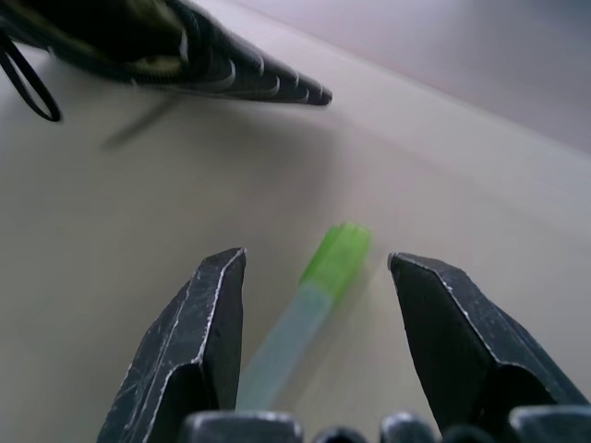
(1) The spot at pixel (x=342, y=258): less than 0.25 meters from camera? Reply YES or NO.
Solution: YES
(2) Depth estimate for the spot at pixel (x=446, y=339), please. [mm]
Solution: around 70 millimeters
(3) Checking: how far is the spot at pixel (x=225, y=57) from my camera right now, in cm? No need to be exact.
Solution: around 16 centimeters
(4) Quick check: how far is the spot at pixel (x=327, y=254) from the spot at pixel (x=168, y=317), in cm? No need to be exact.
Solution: around 10 centimeters
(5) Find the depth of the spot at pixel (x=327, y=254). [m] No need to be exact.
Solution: around 0.16 meters
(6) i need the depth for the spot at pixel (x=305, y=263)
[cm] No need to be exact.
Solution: around 16 centimeters
